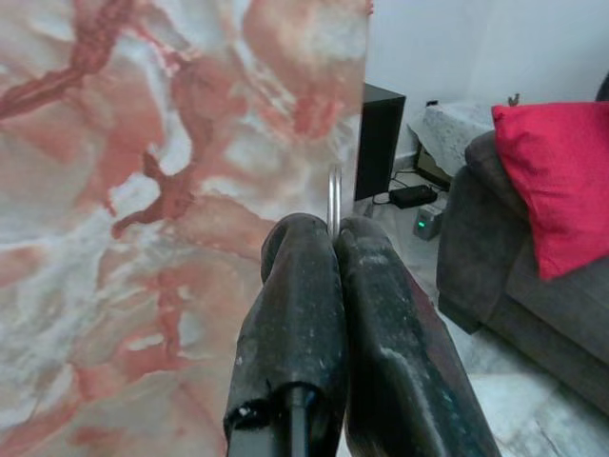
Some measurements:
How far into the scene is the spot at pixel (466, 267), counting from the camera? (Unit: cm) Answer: 86.3
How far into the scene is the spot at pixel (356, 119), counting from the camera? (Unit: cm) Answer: 30.4
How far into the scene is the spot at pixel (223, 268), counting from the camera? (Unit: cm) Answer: 29.1
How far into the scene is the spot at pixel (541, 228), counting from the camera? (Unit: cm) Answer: 67.6
